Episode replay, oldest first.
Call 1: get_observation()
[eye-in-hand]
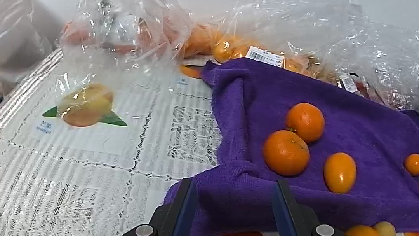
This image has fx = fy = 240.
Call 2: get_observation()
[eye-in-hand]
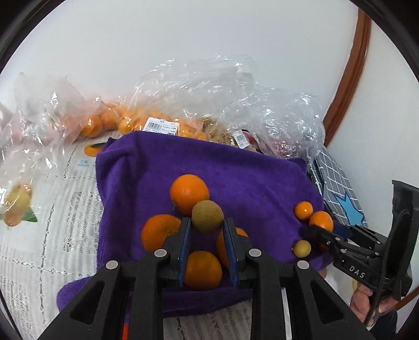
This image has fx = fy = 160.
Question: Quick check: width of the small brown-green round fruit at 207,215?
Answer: 0.024 meters.

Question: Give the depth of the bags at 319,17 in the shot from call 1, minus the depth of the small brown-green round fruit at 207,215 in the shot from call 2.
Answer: 0.278 meters.

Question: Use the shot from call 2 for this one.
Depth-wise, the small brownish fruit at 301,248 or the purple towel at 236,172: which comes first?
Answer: The small brownish fruit.

